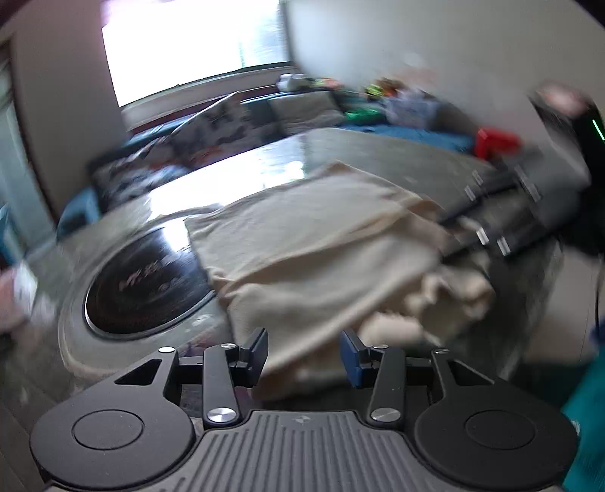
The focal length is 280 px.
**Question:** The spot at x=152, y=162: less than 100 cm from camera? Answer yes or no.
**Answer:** no

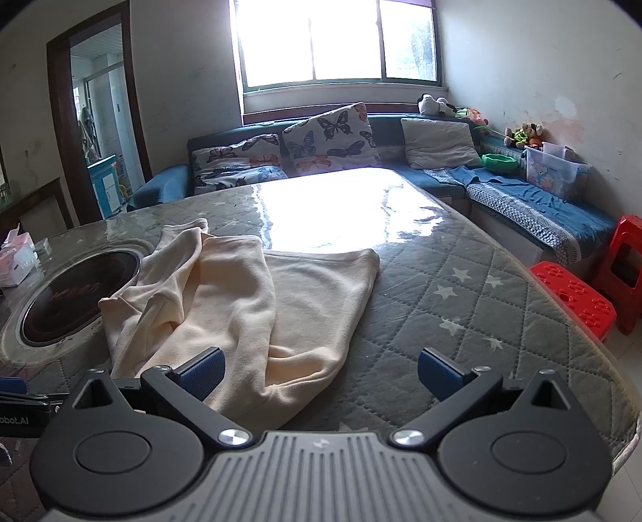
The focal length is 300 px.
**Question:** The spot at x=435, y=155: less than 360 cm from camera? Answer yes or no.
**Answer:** yes

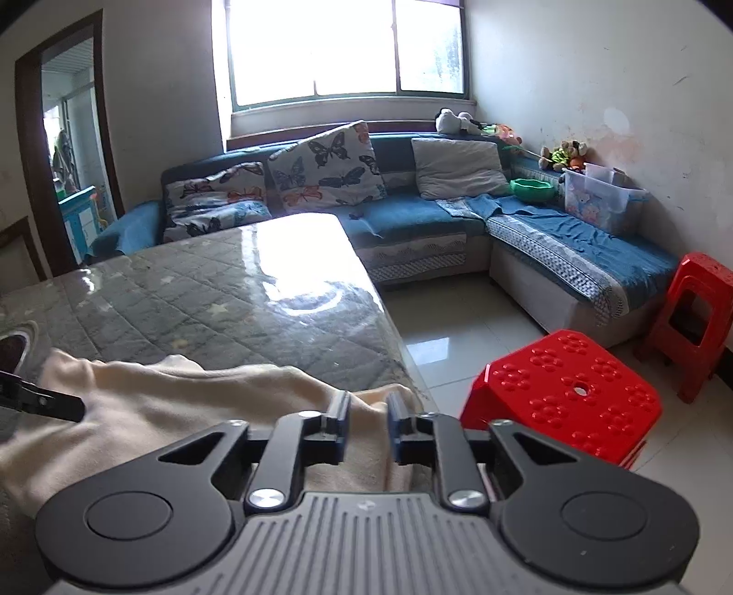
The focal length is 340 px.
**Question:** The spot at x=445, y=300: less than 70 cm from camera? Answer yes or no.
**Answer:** no

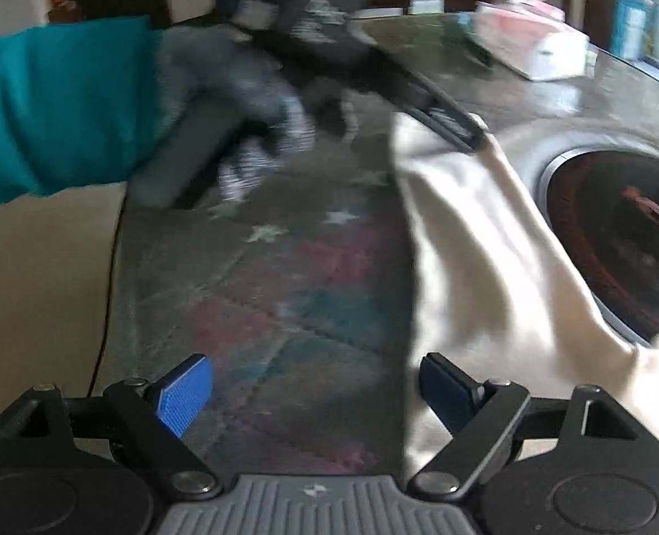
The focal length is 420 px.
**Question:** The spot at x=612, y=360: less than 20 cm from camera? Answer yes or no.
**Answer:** yes

